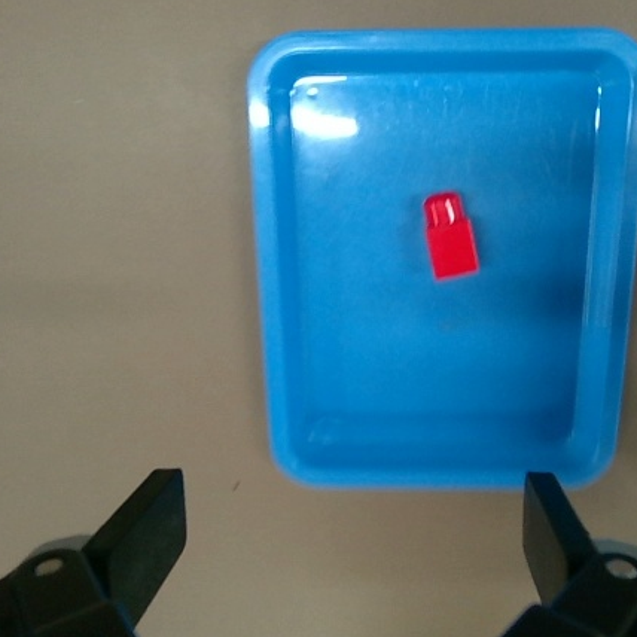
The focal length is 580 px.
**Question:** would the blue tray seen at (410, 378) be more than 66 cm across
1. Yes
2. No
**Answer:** 2.

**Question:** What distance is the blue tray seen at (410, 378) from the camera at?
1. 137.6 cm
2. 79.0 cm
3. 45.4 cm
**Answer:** 3.

